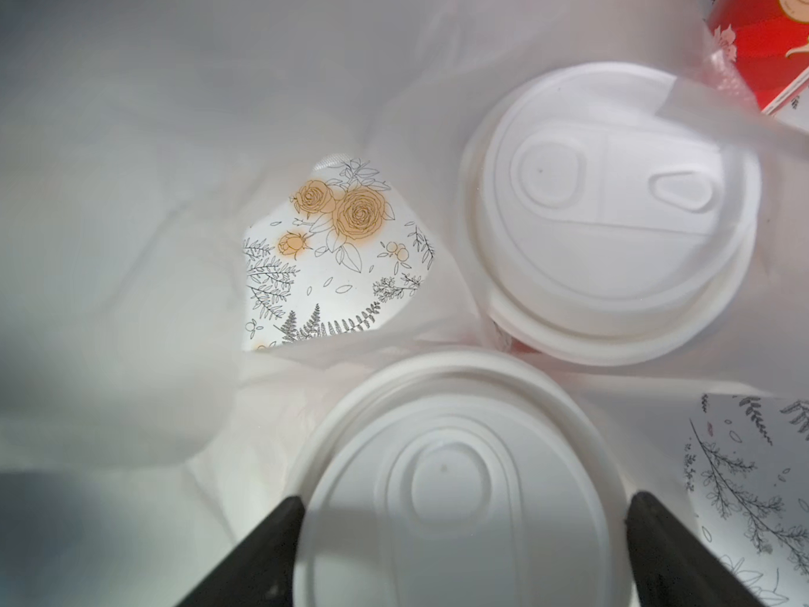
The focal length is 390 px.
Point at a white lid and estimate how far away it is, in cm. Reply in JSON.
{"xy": [463, 535], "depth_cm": 8.7}
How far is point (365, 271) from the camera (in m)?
0.297
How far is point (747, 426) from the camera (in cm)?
25.8
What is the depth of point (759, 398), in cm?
26.1
